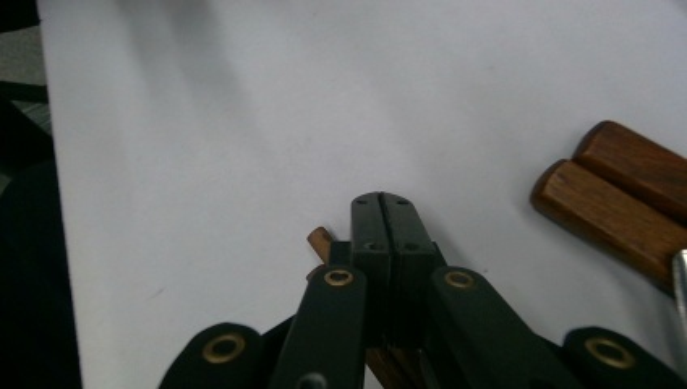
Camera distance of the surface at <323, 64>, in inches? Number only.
5.6
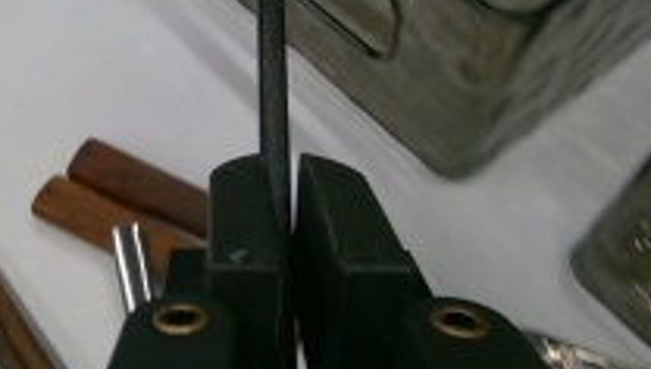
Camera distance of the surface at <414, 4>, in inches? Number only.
7.3
